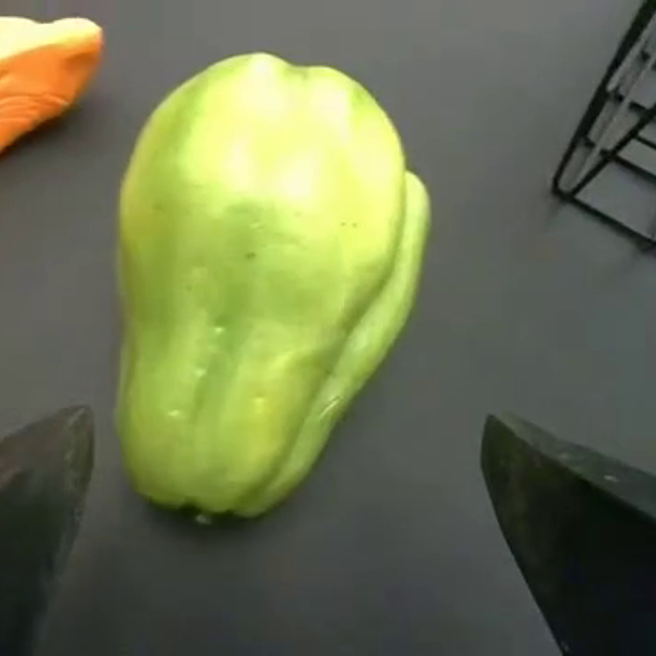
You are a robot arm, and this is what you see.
**Question:** Which way, up or down in its own camera frame, should the end effector shift to point directly at the glossy green pepper?
**Answer:** Up.

**Question:** how far do I still have to push forward to be even with the glossy green pepper
**Answer:** 1.2 cm ahead.

**Question:** If I wanted my jaws lined up with the glossy green pepper, how far would I slide sideways?
**Answer:** It's 0.6 cm to the left.

